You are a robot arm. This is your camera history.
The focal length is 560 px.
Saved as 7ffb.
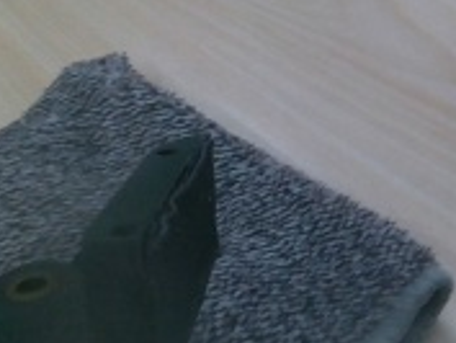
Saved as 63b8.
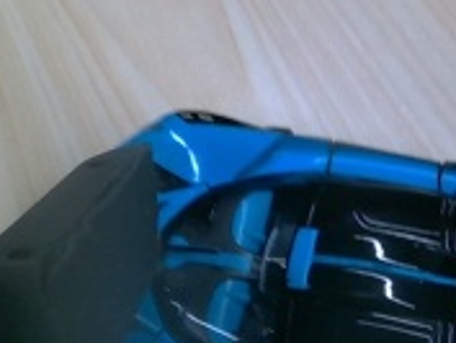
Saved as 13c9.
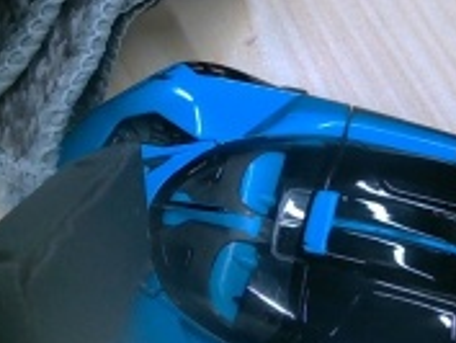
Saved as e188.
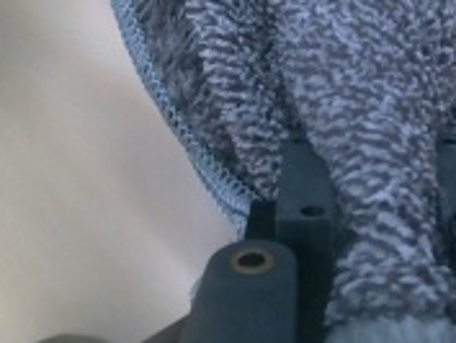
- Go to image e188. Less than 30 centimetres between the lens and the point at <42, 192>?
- Yes
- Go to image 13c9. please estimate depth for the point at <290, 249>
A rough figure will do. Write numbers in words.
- Ten centimetres
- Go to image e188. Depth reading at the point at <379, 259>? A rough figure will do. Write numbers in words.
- Seven centimetres
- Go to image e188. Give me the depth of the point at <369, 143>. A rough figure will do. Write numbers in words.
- Eight centimetres
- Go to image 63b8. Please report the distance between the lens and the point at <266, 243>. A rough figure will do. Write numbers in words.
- Eleven centimetres
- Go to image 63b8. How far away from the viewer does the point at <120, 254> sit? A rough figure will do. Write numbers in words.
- Eight centimetres
